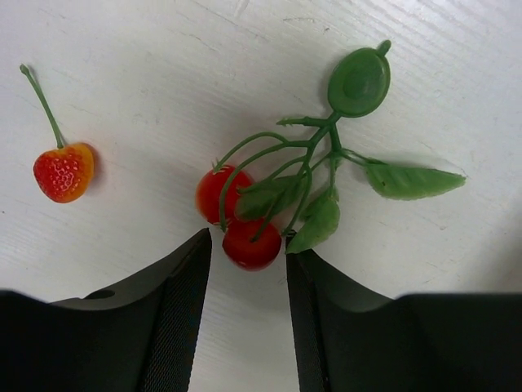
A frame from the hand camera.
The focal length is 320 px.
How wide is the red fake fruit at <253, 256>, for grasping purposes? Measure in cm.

I'd say 2.3 cm.

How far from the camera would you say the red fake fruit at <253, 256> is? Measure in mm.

Maybe 132 mm.

